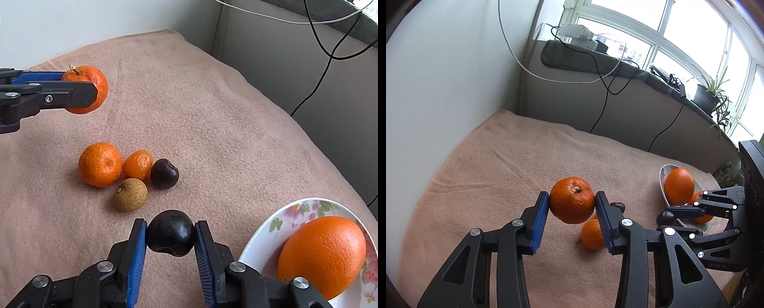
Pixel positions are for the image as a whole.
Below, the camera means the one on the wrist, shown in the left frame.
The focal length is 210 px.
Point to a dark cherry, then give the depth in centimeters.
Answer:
[164, 173], 17.1 centimeters

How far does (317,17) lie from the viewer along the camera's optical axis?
0.26 m

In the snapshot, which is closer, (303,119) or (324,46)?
(324,46)

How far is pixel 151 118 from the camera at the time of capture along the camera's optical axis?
0.23 m

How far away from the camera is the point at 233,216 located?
0.566 ft

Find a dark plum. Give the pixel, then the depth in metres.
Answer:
(171, 233), 0.103 metres

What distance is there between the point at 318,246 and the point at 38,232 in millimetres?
206

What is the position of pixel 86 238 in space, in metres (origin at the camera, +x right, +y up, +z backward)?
(-0.076, -0.064, -0.139)

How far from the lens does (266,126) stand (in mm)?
243

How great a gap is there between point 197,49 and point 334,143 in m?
0.30

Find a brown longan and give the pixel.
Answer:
(130, 195)

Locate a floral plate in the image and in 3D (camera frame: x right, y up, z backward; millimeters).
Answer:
[306,208], at (99, -43, -156)

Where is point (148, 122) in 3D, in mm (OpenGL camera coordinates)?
(-42, 34, -221)

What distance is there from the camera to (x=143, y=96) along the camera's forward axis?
0.24 m

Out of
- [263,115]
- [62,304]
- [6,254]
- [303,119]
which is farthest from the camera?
[303,119]

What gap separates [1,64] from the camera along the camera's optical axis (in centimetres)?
20.0

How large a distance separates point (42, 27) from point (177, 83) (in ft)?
0.71

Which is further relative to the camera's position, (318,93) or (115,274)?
(318,93)

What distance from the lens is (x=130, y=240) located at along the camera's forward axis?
0.298 feet

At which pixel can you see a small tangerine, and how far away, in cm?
[138, 165], 17.2 cm

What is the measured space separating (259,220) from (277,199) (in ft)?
0.10

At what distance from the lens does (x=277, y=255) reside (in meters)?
0.14
